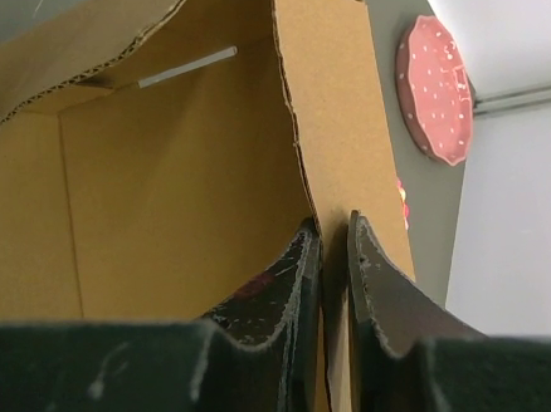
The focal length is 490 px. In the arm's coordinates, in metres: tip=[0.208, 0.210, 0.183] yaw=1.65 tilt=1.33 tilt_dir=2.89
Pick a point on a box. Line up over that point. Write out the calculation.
Box: pixel (106, 196)
Going straight down, the gripper lands at: (63, 252)
Offset right in the picture ≈ 0.002 m
Offset up in the picture ≈ 0.026 m
Picture right, in the arm's axes = (cos(yaw), sin(yaw)) = (cos(1.65), sin(1.65)) = (-0.079, 0.997)
Picture up, in the arm's axes = (-sin(yaw), cos(yaw)) = (-0.997, -0.079)
Move = offset right · picture right + offset up · picture up = 0.002 · (-0.079, 0.997) + 0.026 · (-0.997, -0.079) = (-0.026, 0.000) m
Goal = tip + move = (0.208, 0.210) + (-0.026, 0.000) = (0.182, 0.210) m
Length of the move = √((-0.026)² + 0.000²) = 0.026 m
Lined up before moving (within 0.02 m)? 0.026 ≥ 0.02, so no
